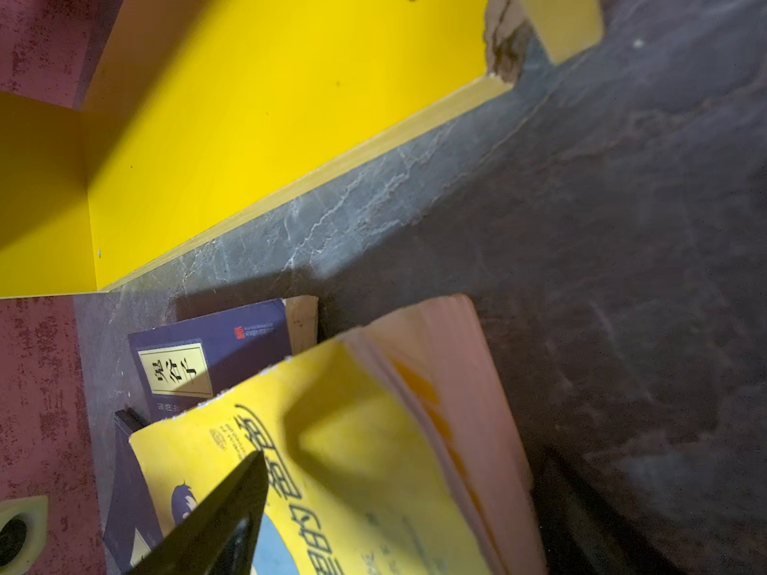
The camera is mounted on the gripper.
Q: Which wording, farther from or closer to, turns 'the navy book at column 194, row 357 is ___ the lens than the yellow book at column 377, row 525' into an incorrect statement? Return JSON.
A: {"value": "closer to"}
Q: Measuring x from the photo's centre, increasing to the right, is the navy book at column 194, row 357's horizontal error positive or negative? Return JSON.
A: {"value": "negative"}
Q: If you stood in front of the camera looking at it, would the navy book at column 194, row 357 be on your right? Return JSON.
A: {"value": "yes"}
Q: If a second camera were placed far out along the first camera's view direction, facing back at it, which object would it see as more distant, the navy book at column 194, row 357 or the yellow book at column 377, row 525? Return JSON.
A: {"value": "the yellow book"}
